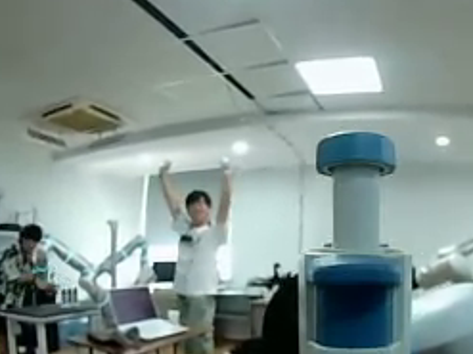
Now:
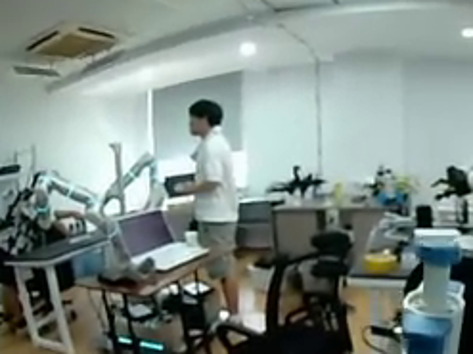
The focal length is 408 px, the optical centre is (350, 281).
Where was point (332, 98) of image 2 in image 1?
[314, 200]
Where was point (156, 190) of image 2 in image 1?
[145, 270]
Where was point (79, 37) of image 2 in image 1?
[89, 114]
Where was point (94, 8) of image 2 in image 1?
[105, 89]
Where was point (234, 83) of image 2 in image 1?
[226, 179]
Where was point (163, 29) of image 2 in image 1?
[165, 119]
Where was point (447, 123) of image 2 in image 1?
[420, 228]
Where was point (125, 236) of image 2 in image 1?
[114, 305]
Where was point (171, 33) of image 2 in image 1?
[172, 124]
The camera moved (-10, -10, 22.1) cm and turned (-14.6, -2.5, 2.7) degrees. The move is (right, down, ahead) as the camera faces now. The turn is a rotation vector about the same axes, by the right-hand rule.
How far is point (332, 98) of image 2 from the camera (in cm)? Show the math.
Same point in image 1: (314, 200)
Lens distortion: too large to triangulate
Estimated depth ≈ 465.5 cm
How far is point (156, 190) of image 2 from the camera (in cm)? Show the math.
Same point in image 1: (145, 270)
Lens distortion: too large to triangulate
Estimated depth ≈ 282.4 cm
